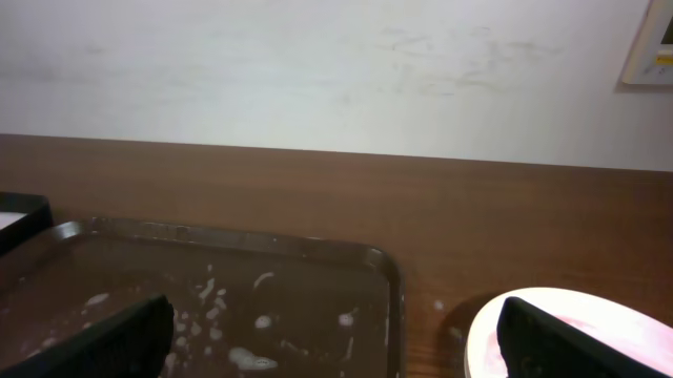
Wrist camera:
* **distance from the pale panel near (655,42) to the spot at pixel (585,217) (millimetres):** 277
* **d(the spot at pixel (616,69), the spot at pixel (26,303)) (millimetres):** 797
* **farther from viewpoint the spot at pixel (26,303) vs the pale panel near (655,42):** pale panel near (655,42)
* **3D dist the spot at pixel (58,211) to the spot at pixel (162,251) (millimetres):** 204
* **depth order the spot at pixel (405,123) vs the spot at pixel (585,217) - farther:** spot at pixel (405,123)
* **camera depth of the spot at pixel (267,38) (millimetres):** 568
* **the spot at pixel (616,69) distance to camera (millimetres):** 512
